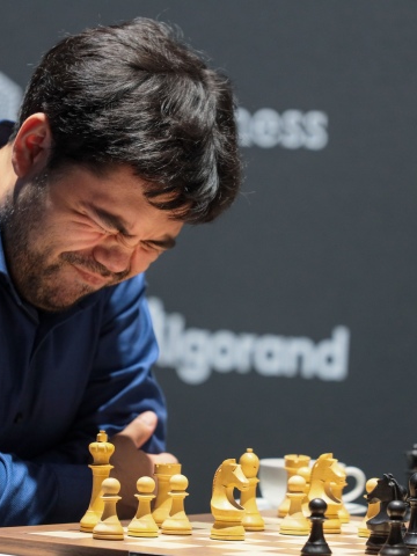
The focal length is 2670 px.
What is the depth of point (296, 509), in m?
2.291
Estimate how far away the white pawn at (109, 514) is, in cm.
219.2
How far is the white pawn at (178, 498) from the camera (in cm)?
224.0
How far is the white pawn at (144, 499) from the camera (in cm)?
221.1
